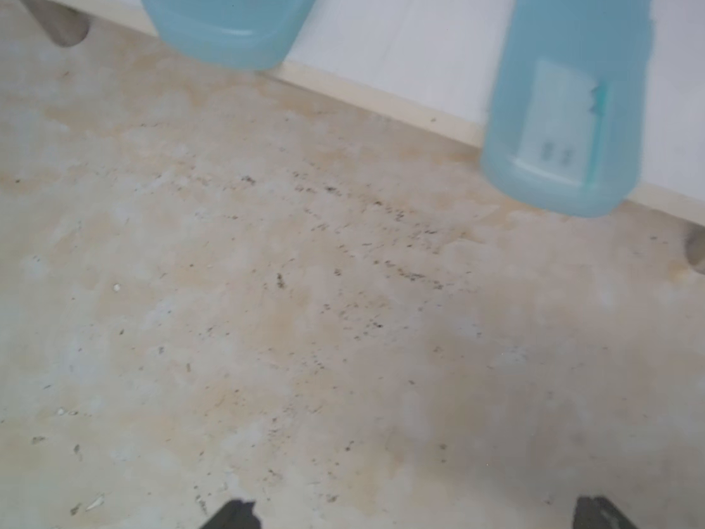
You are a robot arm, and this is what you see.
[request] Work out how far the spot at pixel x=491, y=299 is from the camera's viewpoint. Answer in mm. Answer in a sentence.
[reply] From the viewpoint of this photo, the spot at pixel x=491, y=299 is 241 millimetres away.
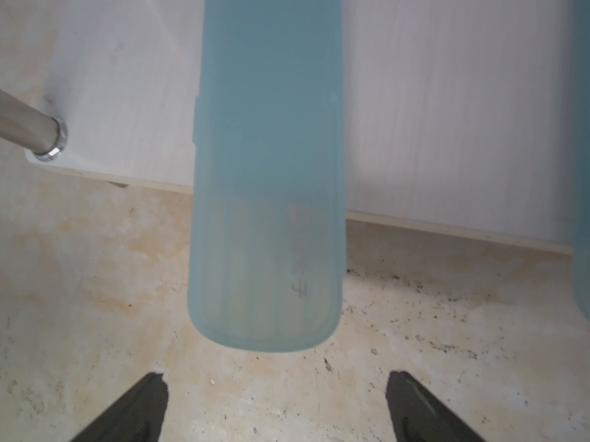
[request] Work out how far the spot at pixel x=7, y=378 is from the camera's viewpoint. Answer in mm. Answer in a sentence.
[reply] From the viewpoint of this photo, the spot at pixel x=7, y=378 is 211 millimetres away.
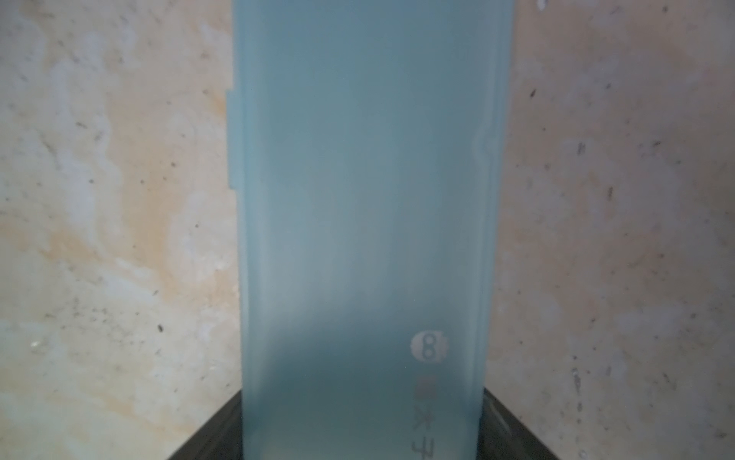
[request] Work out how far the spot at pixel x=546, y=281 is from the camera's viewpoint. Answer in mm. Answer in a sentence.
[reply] From the viewpoint of this photo, the spot at pixel x=546, y=281 is 94 millimetres away.
